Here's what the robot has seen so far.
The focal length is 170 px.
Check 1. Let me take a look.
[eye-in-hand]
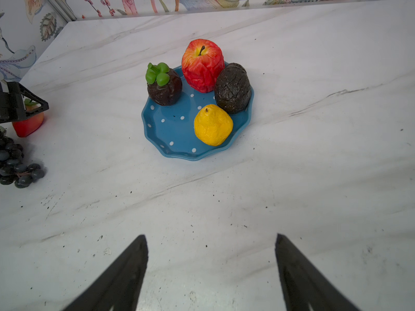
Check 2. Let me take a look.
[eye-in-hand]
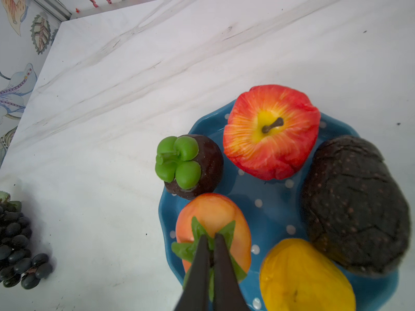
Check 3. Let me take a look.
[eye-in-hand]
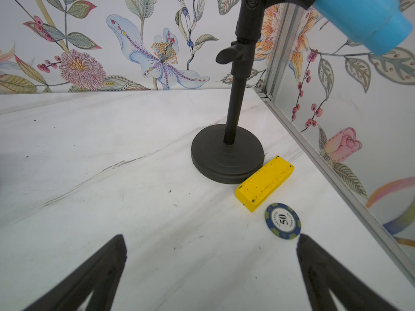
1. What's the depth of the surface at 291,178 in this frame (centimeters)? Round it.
25
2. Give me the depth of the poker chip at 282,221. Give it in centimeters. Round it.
20
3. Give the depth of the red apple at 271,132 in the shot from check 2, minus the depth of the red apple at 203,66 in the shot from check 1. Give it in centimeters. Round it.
-15
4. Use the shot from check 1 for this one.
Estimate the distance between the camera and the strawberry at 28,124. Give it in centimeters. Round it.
39
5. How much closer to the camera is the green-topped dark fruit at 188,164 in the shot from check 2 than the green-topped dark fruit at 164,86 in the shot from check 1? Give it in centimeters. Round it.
14
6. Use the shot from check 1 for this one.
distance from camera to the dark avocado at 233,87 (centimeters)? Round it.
24
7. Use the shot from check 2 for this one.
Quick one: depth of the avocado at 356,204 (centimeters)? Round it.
9
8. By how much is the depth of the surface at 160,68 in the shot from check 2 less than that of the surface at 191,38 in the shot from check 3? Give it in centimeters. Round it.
12
